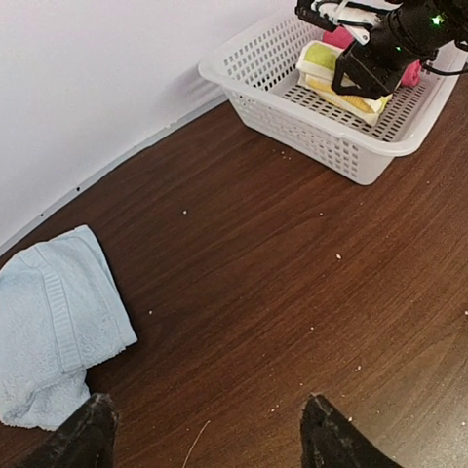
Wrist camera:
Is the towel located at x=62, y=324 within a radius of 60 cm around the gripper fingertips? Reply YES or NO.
YES
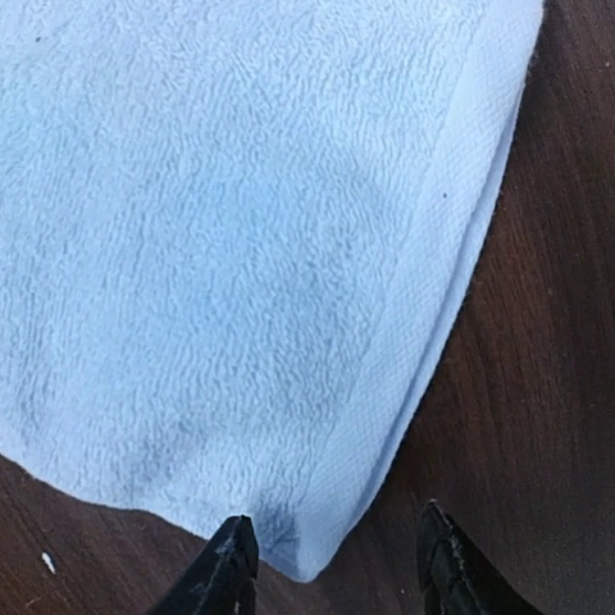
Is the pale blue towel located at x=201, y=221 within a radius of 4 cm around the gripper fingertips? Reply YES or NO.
NO
